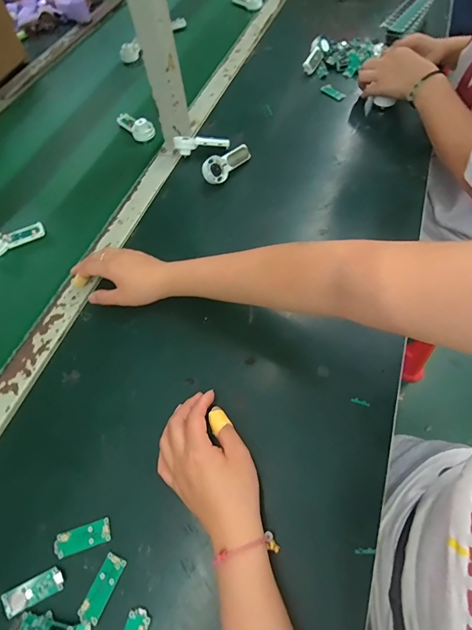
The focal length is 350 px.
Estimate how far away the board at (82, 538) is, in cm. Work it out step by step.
Endpoints: (53, 549), (110, 528)
Physical span ≈ 5.8 cm
Span in the image = √((110 − 53)² + (549 − 528)²) = 61 px
Distance = focal length × physical span ÷ span in the image = 350 × 5.8 ÷ 61 = 33.3 cm
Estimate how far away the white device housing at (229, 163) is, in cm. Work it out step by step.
Endpoints: (204, 180), (245, 144)
Physical span ≈ 8.8 cm
Span in the image = √((245 − 204)² + (180 − 144)²) = 55 px
Distance = focal length × physical span ÷ span in the image = 350 × 8.8 ÷ 55 = 56.0 cm
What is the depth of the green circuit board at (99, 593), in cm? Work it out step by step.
Endpoints: (117, 556), (83, 623)
Physical span ≈ 6.8 cm
Span in the image = √((117 − 83)² + (623 − 556)²) = 75 px
Distance = focal length × physical span ÷ span in the image = 350 × 6.8 ÷ 75 = 31.7 cm
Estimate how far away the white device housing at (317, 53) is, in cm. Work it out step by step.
Endpoints: (326, 38), (304, 73)
Physical span ≈ 8.6 cm
Span in the image = √((326 − 304)² + (73 − 38)²) = 41 px
Distance = focal length × physical span ÷ span in the image = 350 × 8.6 ÷ 41 = 73.4 cm
